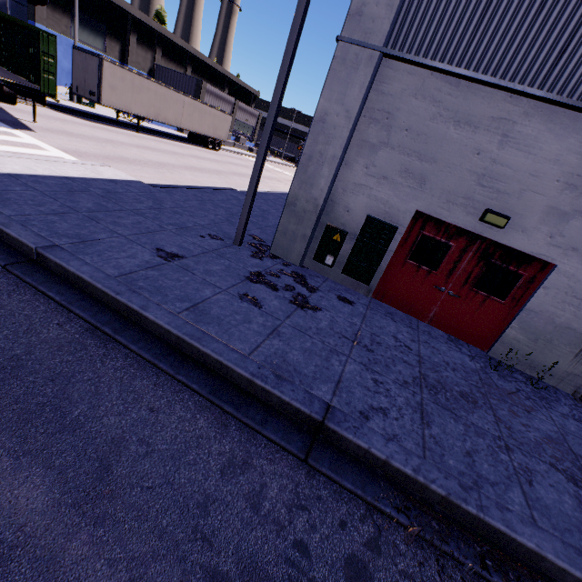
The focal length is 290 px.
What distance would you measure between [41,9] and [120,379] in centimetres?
4204

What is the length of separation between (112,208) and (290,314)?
5.16m

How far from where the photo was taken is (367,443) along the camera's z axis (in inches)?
132

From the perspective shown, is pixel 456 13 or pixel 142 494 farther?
pixel 456 13

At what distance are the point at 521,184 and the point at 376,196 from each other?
2797 mm

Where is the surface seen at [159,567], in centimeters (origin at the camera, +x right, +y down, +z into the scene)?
(-95, 200, 210)

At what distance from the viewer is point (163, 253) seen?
586 cm

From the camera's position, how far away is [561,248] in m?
5.86

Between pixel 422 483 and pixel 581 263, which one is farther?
pixel 581 263

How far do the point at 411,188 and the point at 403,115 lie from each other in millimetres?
1519

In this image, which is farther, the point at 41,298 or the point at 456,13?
the point at 456,13

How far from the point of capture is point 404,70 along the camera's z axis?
596 centimetres

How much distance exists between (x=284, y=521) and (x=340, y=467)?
852 mm

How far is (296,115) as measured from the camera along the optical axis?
69625 mm

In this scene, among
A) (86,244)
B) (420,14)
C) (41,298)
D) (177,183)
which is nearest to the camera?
(41,298)

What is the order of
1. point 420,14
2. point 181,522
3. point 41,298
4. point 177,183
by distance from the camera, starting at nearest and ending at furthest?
point 181,522, point 41,298, point 420,14, point 177,183

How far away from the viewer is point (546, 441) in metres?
4.62

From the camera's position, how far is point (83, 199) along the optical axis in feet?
22.6

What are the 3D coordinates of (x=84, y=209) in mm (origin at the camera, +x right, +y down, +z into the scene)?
(-4554, -1792, 6406)

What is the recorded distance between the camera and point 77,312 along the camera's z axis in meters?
3.94

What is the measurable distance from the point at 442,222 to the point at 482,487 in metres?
5.15

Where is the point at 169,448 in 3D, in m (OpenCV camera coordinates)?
(-1.19, 1.54, 2.85)

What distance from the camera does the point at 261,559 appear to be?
234 centimetres
